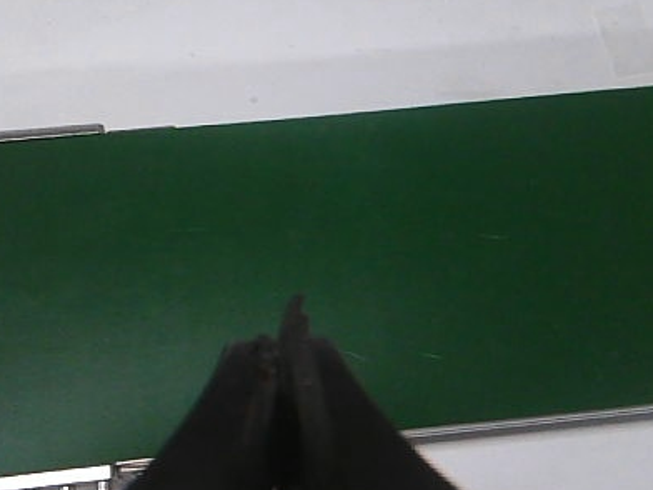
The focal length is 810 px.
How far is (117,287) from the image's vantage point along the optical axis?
35.3cm

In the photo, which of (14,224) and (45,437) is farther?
(14,224)

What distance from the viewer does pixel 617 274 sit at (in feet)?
1.23

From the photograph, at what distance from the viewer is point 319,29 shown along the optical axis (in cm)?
48.2

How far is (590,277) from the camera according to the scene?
1.220 ft

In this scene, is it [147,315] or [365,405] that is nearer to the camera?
[365,405]

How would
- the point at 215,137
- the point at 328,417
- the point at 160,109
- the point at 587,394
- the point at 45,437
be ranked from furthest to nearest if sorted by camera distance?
1. the point at 160,109
2. the point at 215,137
3. the point at 587,394
4. the point at 45,437
5. the point at 328,417

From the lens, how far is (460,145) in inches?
15.28

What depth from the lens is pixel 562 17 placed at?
499 millimetres

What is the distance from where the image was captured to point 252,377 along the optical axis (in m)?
0.10

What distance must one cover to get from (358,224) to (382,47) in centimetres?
15.5

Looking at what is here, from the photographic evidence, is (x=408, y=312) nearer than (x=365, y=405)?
No

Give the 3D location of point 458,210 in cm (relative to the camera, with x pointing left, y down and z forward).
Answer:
(-6.0, -1.6, 37.8)

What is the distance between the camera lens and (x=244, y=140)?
0.38m

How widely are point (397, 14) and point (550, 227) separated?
0.597 ft

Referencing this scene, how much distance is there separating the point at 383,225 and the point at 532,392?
0.09 metres

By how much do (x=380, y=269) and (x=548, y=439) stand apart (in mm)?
130

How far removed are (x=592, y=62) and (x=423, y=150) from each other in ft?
0.54

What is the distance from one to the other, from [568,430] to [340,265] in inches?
5.89

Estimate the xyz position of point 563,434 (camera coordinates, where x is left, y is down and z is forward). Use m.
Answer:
(-0.116, 0.093, 0.418)

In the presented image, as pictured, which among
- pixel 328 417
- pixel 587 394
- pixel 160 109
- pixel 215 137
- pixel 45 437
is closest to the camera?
pixel 328 417

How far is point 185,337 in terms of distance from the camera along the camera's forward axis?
348 millimetres

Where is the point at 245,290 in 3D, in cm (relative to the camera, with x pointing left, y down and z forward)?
(3.5, 2.0, 35.7)
